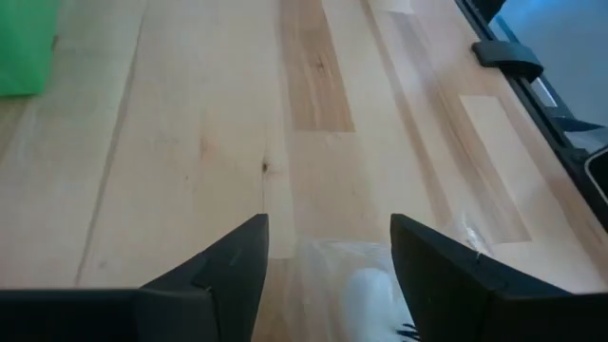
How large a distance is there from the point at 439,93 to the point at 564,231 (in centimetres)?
11.5

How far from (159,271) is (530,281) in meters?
0.13

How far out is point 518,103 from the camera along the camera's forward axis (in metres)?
0.23

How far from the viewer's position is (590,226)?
0.18 metres

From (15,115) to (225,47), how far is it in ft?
0.40

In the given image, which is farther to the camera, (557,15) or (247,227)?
(557,15)

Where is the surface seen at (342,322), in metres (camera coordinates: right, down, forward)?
(0.015, 0.063, 0.129)

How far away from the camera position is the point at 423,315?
3.25 inches

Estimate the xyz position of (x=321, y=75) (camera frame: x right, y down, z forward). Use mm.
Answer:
(11, -67, 210)

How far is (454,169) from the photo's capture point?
0.608ft

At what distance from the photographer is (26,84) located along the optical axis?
15.1 cm

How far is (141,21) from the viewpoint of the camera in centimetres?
20.7

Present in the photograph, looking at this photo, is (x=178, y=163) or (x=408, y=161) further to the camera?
(x=408, y=161)

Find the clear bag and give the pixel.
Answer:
(366, 284)

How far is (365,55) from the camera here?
0.23 m

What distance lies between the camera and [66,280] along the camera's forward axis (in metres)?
0.12

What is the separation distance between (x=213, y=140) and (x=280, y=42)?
99 millimetres

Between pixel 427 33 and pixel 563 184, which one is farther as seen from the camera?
pixel 427 33
